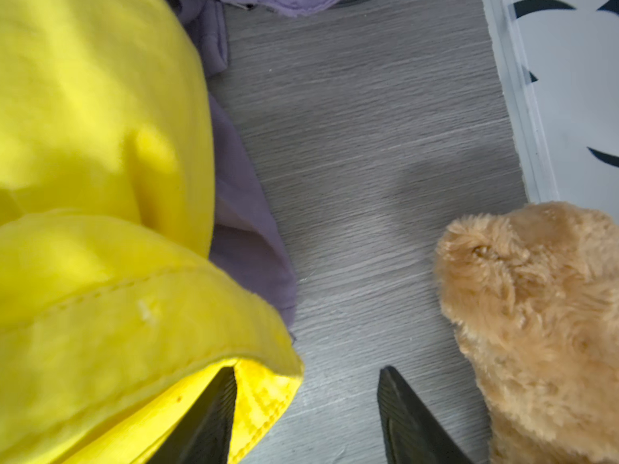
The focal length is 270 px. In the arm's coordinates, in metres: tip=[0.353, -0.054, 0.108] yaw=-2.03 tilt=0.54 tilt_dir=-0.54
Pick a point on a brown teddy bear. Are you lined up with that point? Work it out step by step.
Brown teddy bear: pixel (566, 336)
Spot straight below the gripper: (308, 312)
Gap right in the picture ~ 0.114 m
Gap up in the picture ~ 0.007 m (as if seen from straight overhead; perspective puts the point's pixel below the landing spot)
Picture right, in the arm's axes = (cos(yaw), sin(yaw)) = (cos(-2.03), sin(-2.03)) = (-0.443, -0.896)
Picture up, in the arm's axes = (-sin(yaw), cos(yaw)) = (0.896, -0.443)
Move = gap right * picture right + gap up * picture up = 0.114 * (-0.443, -0.896) + 0.007 * (0.896, -0.443) = (-0.044, -0.105) m
New position = tip + move = (0.353, -0.054) + (-0.044, -0.105) = (0.309, -0.159) m
Length of the move = sqrt((-0.044)**2 + (-0.105)**2) = 0.114 m
Lined up (within 0.02 m)? 0.114 >= 0.02, so no
